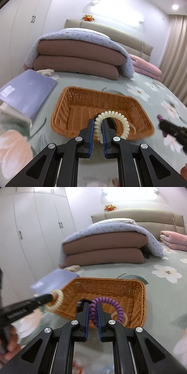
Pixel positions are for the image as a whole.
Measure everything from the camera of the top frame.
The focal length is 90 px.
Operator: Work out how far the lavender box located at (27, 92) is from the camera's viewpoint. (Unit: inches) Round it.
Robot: 10 inches
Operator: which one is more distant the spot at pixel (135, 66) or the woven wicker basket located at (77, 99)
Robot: The spot at pixel (135, 66)
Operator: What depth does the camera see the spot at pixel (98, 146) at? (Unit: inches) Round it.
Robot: 8 inches
